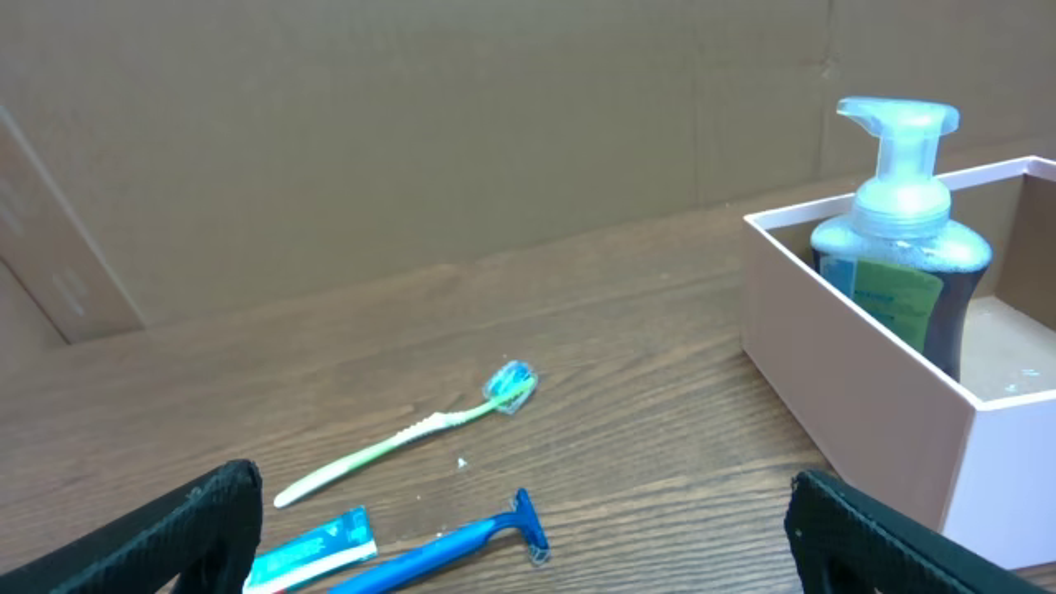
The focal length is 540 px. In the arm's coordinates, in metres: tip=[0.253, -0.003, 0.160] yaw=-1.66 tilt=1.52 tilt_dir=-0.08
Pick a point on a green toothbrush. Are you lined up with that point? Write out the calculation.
Green toothbrush: at (512, 385)
Going straight down, the gripper lands: below the image
Gap right in the image ≈ -0.042 m
Gap up in the image ≈ 0.241 m
Image right, in the arm's axes = (cos(yaw), sin(yaw)) = (cos(-1.66), sin(-1.66)) = (-0.089, -0.996)
Image up, in the arm's axes = (-sin(yaw), cos(yaw)) = (0.996, -0.089)
Move = gap right * image right + gap up * image up = -0.042 * (-0.089, -0.996) + 0.241 * (0.996, -0.089) = (0.244, 0.020) m
Goal = tip + move = (0.253, -0.003) + (0.244, 0.020) = (0.497, 0.017) m
Distance to move = sqrt(0.244^2 + 0.020^2) = 0.245 m
Lined up (within 0.02 m)? 0.245 >= 0.02, so no
